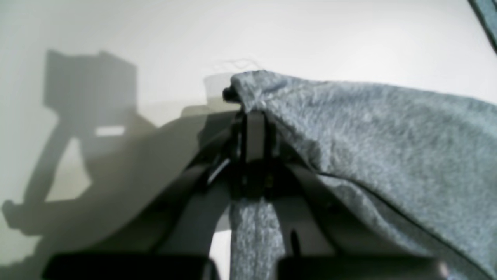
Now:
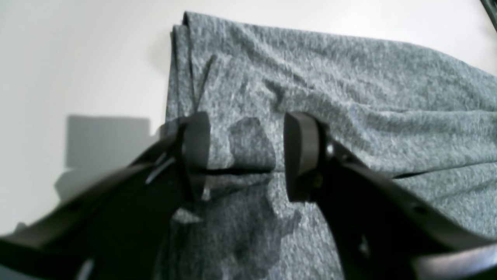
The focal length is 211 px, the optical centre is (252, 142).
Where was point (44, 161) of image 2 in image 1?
out of view
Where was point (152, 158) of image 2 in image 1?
on the gripper
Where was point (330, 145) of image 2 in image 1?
on the gripper
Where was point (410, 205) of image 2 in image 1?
on the gripper
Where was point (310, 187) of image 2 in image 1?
on the gripper
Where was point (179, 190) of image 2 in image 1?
on the gripper
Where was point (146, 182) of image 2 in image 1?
on the gripper
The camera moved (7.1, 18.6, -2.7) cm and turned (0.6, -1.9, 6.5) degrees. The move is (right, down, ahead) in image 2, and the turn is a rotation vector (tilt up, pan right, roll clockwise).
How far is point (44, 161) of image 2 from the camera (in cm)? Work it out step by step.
Same point in image 1: out of view, so can't triangulate
Depth ≈ 12.4 cm
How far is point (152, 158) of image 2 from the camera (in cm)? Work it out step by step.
Same point in image 1: it moves with the camera, so can't triangulate
Depth ≈ 7.9 cm
